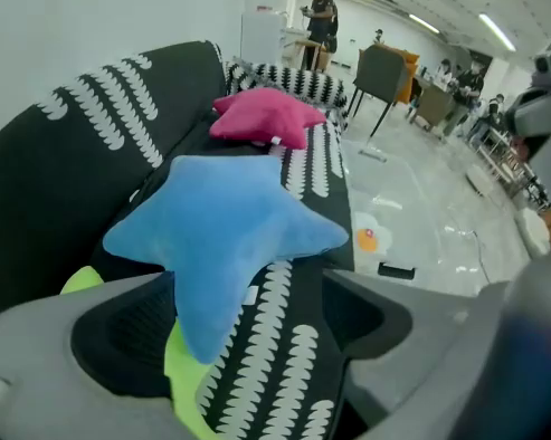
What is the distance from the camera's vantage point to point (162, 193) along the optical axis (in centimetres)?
16.3

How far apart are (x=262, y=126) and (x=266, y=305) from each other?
41.4 centimetres

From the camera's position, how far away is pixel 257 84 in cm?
64.4

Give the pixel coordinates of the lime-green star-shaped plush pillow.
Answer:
[192,400]

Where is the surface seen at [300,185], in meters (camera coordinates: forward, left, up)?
(0.416, -0.063, 0.085)

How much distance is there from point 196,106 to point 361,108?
2.624 meters

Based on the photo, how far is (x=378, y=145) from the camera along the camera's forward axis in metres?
1.652

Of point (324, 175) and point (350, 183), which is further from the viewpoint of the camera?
point (350, 183)

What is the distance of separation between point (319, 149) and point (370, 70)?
1.305 metres

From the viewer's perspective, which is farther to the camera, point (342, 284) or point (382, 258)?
point (382, 258)

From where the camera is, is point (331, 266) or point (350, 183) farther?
point (350, 183)

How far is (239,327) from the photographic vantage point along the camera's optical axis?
0.247 metres

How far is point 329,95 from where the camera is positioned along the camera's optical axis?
2.135 feet

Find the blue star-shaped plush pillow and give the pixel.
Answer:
(225, 230)

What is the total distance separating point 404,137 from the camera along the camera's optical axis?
1.982 m

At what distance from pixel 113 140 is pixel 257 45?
125.7cm

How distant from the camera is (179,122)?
41.9 cm

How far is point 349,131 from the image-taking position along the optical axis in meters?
1.513

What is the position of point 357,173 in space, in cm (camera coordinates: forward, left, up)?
(96.8, -50.7, 27.1)
